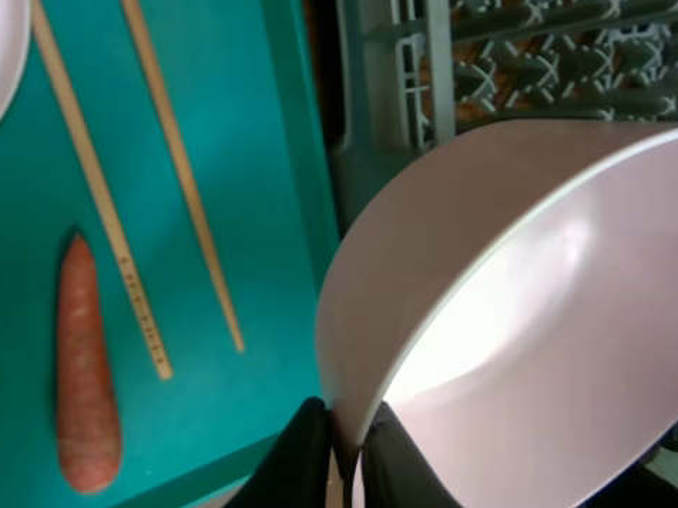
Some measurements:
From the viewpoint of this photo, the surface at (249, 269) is 26.8 cm away.
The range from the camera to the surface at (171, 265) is 24.8 cm.
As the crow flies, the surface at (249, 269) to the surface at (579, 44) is 26.7 cm.
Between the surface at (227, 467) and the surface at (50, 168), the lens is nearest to the surface at (50, 168).
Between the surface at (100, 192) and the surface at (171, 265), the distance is 5.0 cm.
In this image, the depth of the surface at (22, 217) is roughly 21.4 cm.
